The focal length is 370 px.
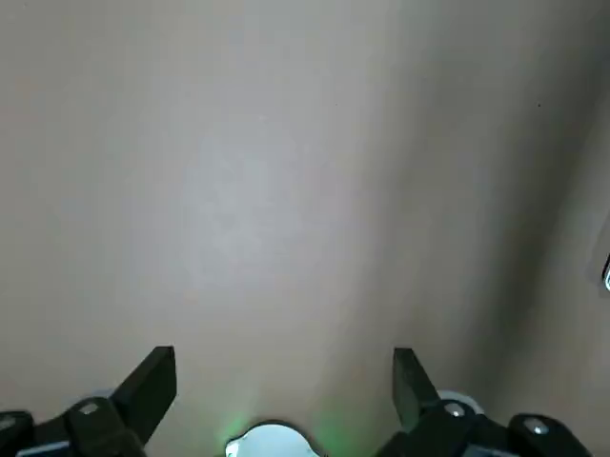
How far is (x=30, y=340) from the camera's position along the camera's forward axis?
66.7cm

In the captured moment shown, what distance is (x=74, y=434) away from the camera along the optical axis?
88mm

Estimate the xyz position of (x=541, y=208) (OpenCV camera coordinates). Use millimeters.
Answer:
(372, -39, 580)

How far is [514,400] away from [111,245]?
76.3 cm

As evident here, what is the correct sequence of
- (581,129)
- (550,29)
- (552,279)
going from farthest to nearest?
(552,279) → (581,129) → (550,29)

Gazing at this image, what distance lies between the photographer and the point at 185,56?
53.7 cm

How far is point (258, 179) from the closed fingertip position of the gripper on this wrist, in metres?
0.451

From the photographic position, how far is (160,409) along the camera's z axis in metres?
0.125

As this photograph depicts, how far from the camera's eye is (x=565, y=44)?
51.9 centimetres

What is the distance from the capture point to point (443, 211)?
0.586 metres

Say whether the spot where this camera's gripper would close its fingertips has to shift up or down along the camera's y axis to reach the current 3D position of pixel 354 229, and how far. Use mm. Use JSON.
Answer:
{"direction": "up", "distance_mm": 57}

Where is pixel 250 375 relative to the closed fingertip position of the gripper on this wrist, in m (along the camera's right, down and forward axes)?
(-0.095, 0.208, 0.517)

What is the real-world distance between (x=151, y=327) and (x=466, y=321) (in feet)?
1.809

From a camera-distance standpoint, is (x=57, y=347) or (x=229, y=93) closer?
(x=229, y=93)

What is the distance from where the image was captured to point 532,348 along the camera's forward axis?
0.642 meters

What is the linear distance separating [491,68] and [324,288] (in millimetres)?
419

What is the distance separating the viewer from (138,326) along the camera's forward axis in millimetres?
654

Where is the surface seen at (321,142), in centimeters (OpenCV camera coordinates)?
(2.3, -14.0, 56.4)

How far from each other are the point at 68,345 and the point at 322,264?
48.9 centimetres

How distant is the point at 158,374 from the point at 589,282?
71.0 cm

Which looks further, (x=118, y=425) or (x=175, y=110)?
(x=175, y=110)

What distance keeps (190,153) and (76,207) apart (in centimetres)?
21.3

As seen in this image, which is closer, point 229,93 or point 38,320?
point 229,93

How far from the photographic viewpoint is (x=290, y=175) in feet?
1.895

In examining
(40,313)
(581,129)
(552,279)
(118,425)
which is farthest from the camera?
(40,313)

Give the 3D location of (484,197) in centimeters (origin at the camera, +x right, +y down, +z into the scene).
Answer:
(27.9, -5.7, 57.8)

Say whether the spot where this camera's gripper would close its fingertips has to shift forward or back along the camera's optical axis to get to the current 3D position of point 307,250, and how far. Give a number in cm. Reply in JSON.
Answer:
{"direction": "forward", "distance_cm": 45.2}
